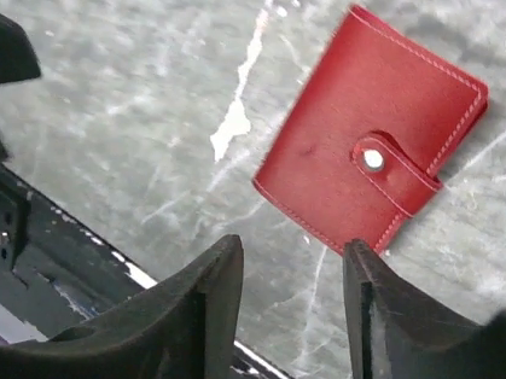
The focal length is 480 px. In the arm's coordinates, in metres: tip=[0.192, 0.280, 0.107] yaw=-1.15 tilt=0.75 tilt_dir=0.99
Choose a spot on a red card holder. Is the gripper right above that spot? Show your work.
Red card holder: at (372, 127)
Spot straight below the gripper: (380, 184)
Offset right in the image ≈ -0.006 m
Offset up in the image ≈ 0.025 m
Image right, in the arm's axes = (cos(yaw), sin(yaw)) = (cos(-1.15), sin(-1.15)) = (0.408, -0.913)
Image up, in the arm's axes = (-sin(yaw), cos(yaw)) = (0.913, 0.408)
Move = offset right × image right + offset up × image up = -0.006 × (0.408, -0.913) + 0.025 × (0.913, 0.408) = (0.020, 0.016) m
Goal = tip + move = (0.192, 0.280) + (0.020, 0.016) = (0.212, 0.296) m
Distance to move = √(0.020² + 0.016²) = 0.026 m
Lined up (within 0.02 m)? 0.026 ≥ 0.02, so no
